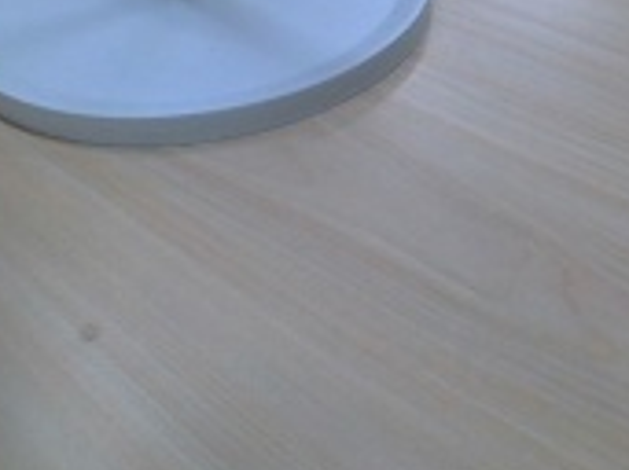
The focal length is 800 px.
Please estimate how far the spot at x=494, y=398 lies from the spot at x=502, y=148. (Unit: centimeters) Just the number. 10.0
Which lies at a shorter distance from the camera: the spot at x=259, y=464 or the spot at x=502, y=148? spot at x=259, y=464
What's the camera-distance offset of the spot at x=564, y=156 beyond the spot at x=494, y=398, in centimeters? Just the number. 6.7
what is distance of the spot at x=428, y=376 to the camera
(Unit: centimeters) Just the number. 20.4
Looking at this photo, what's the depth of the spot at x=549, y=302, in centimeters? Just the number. 22.0
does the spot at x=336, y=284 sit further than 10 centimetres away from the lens yes
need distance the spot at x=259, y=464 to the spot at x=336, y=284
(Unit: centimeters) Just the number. 6.0
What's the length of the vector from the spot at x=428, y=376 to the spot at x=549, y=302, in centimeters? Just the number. 4.2
